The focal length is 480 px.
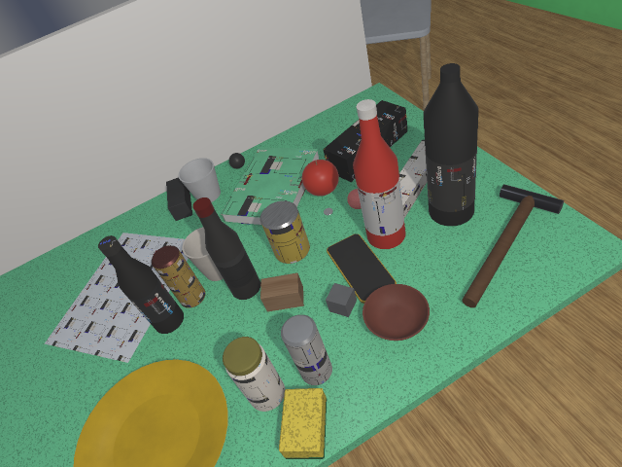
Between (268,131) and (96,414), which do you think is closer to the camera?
(96,414)

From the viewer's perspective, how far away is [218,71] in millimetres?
1159

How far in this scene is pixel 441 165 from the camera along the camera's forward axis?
0.83m

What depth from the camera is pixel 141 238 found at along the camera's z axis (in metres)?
1.11

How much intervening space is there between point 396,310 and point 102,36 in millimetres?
810

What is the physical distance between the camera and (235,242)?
2.729 ft

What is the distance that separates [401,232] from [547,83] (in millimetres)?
1861

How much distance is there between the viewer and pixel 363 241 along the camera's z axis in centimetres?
94.4

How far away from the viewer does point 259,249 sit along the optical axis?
1.00 m

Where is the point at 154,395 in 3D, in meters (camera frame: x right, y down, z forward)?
(-0.268, 0.276, 0.821)

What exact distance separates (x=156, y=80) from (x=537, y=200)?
0.85m

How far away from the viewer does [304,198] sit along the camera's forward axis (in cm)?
107.7

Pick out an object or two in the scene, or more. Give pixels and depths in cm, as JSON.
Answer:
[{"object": "phone", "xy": [360, 266], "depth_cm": 90.6}, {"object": "can", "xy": [306, 349], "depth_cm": 68.9}, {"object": "sponge", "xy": [303, 424], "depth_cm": 69.9}]

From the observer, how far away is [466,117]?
29.96 inches

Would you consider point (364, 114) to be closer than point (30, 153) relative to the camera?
Yes

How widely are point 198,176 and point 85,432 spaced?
0.60 metres

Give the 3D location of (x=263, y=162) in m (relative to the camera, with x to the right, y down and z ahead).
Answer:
(-0.113, -0.169, 1.153)

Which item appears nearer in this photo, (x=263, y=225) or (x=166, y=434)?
(x=166, y=434)
